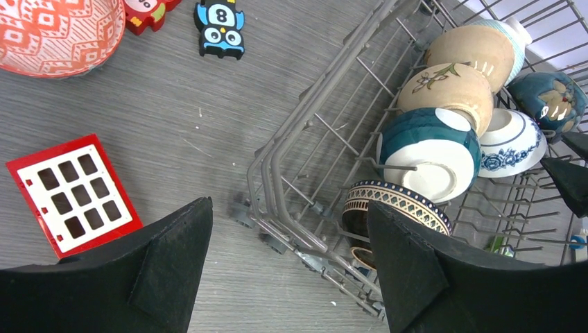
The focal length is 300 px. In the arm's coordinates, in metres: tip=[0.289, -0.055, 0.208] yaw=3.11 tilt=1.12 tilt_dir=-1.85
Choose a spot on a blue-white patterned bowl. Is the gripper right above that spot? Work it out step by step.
Blue-white patterned bowl: pixel (513, 142)
Spot straight below the gripper: (209, 216)
Offset right in the picture ≈ 0.368 m
Offset up in the picture ≈ 0.097 m
Picture right, in the arm's axes = (cos(yaw), sin(yaw)) = (cos(3.11), sin(3.11)) = (-1.000, 0.032)
Picture up, in the arm's axes = (-sin(yaw), cos(yaw)) = (-0.032, -1.000)
Move = offset right × picture right + offset up × picture up = 0.368 × (-1.000, 0.032) + 0.097 × (-0.032, -1.000) = (-0.371, -0.085) m
Target = tip + move = (0.289, -0.055) + (-0.371, -0.085) = (-0.082, -0.140) m
Length of the move = √((-0.371)² + (-0.085)²) = 0.381 m
Lined up (within 0.02 m)? 0.381 ≥ 0.02, so no
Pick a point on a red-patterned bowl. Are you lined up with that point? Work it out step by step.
Red-patterned bowl: pixel (59, 34)
Spot straight below the gripper: (209, 216)
Offset right in the picture ≈ -0.147 m
Offset up in the picture ≈ 0.162 m
Picture right, in the arm's axes = (cos(yaw), sin(yaw)) = (cos(3.11), sin(3.11)) = (-1.000, 0.032)
Picture up, in the arm's axes = (-sin(yaw), cos(yaw)) = (-0.032, -1.000)
Move = offset right × picture right + offset up × picture up = -0.147 × (-1.000, 0.032) + 0.162 × (-0.032, -1.000) = (0.142, -0.167) m
Target = tip + move = (0.289, -0.055) + (0.142, -0.167) = (0.431, -0.222) m
Length of the move = √(0.142² + (-0.167)²) = 0.219 m
Lined up (within 0.02 m)? 0.219 ≥ 0.02, so no
